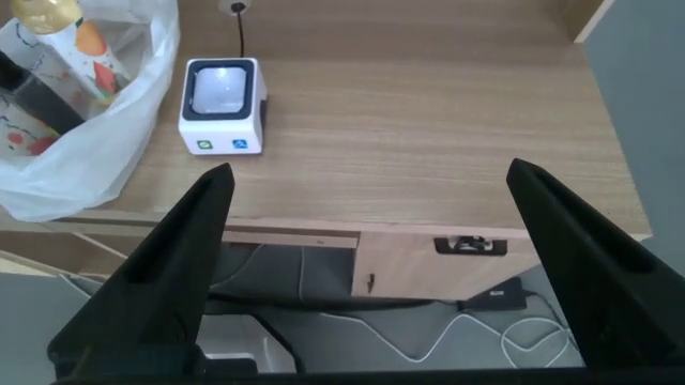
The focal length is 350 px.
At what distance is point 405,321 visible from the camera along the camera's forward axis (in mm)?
1092

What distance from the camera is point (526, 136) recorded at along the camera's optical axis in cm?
47.9

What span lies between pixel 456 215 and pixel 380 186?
0.099 m

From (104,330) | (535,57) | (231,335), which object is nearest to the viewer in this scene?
(104,330)

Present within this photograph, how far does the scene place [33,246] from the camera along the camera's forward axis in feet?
2.736

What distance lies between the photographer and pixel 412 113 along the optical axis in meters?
0.489

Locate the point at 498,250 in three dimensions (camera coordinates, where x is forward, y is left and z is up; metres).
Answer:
(0.512, -0.230, -0.089)

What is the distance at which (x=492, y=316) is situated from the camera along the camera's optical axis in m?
1.097

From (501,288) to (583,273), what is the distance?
46.17 inches

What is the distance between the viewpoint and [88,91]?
1.560 ft

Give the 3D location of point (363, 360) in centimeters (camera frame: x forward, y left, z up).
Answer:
(103.7, -6.4, -51.0)

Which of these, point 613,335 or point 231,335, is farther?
point 231,335

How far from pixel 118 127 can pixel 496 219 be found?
474 millimetres

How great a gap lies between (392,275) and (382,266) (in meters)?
0.078

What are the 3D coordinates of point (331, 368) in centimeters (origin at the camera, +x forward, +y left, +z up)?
(103.7, 3.2, -53.2)

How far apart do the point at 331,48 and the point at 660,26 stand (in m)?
1.936

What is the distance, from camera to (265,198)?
426mm

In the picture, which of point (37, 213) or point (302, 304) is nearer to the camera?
point (37, 213)

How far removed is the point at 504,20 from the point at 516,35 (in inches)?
1.52

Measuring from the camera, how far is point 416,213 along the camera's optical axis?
1.400 ft

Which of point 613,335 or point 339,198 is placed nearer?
point 613,335

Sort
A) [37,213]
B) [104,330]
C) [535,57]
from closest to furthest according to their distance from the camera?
[104,330]
[37,213]
[535,57]

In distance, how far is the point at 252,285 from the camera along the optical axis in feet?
3.405
